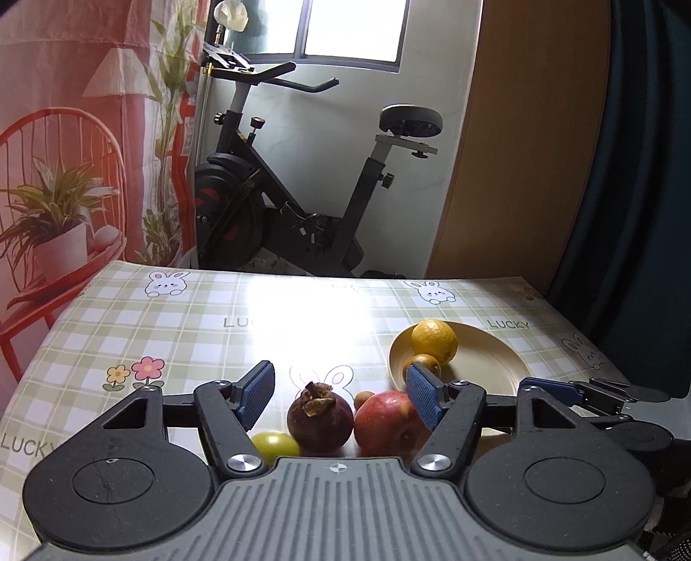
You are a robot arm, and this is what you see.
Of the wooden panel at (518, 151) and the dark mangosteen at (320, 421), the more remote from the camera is the wooden panel.
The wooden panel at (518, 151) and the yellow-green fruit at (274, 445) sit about 0.687 meters from each other.
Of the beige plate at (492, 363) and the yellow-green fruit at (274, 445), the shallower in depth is the yellow-green fruit.
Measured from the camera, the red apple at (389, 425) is 0.252 meters away.
